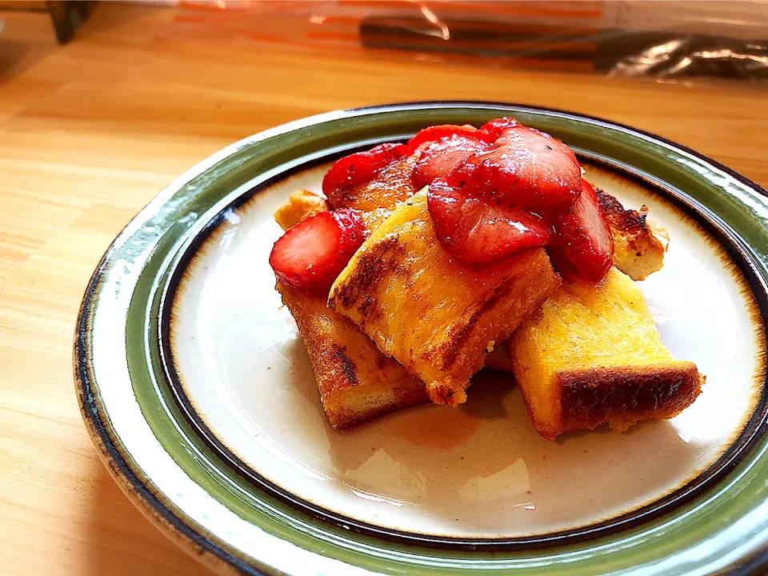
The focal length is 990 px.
What's the straight distance from the golden brown bread at (437, 299) over to the strawberry slice on bread at (582, 239)? No need to be exact. Write numbers in words.
Answer:
forty-eight millimetres
Estimate the physical length of the sliced strawberry at (522, 172) from the picture. No need to be exact. Write numbers in words.
Answer:
thirty-seven millimetres
Is the sliced strawberry at (522, 172) more than 9.5 millimetres in width? Reply YES or NO.
Answer:
YES
Can I get the width of the golden brown bread at (437, 299)? No need to be exact. Write numbers in words.
Answer:
fifty-two millimetres
What distance separates the strawberry slice on bread at (582, 239) from the camera? No need to be exact. Write numbers in words.
Answer:
two hundred ninety-two millimetres
So how far away from us is the golden brown bread at (437, 299) in this picture? No need to be exact. Write numbers in words.
Answer:
two hundred eighty-one millimetres
